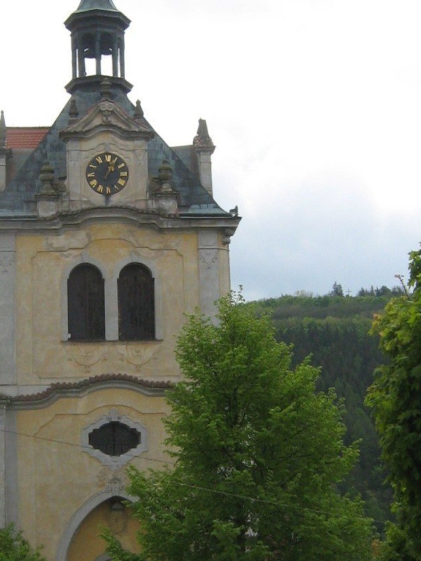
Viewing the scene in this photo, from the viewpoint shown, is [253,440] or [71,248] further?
[71,248]

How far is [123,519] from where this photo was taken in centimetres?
2859

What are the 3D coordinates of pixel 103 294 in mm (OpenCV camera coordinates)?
(-2605, 345, 29633)

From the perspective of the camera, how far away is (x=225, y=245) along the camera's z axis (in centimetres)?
3047

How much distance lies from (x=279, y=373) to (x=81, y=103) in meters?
11.3

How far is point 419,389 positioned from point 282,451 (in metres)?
11.7

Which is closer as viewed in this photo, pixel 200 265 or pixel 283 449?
pixel 283 449

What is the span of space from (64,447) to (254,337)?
231 inches

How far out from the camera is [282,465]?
2511cm

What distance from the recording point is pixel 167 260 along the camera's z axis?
29978mm

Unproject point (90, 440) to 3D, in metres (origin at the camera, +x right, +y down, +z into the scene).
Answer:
(-2.84, 3.77, 28.71)

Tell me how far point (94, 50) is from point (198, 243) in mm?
7015

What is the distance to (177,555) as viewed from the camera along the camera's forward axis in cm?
2408

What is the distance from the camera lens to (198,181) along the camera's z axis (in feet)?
103

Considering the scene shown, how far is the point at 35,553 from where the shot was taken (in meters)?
24.9

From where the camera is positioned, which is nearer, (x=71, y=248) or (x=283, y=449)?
(x=283, y=449)

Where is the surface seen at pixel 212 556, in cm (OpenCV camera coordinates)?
(4, 537, 2375)

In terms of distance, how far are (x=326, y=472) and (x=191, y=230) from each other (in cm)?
762

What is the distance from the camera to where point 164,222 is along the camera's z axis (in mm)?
29942

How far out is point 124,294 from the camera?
29790mm

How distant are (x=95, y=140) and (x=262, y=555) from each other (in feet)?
37.9
